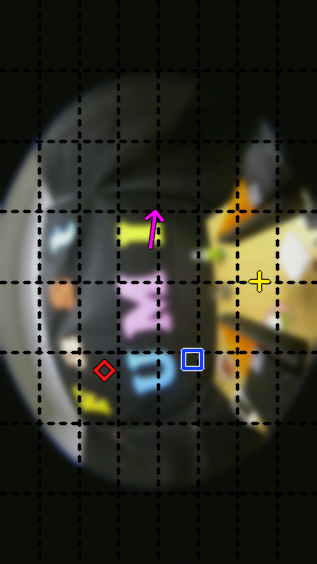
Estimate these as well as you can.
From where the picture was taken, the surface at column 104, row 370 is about 708 mm away.
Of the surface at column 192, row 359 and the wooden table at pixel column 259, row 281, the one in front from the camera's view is the wooden table at pixel column 259, row 281.
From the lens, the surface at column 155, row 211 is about 926 mm away.
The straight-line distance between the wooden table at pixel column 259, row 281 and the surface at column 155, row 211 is 837 mm.
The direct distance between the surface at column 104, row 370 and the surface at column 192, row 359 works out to 668 mm.
